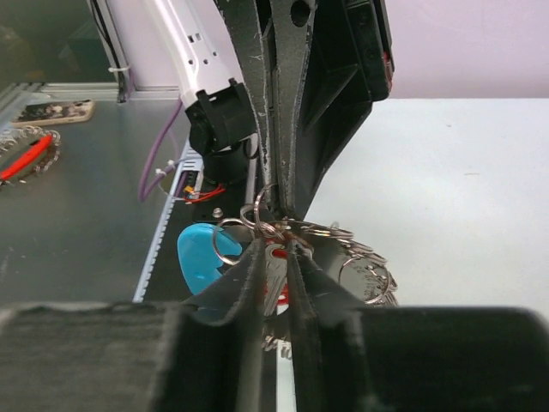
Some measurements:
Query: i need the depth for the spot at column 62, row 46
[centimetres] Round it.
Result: About 76 cm.
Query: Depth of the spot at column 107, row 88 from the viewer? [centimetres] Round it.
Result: About 74 cm.
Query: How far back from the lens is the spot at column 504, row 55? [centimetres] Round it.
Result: About 69 cm.
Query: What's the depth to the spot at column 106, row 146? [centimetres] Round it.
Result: About 60 cm.
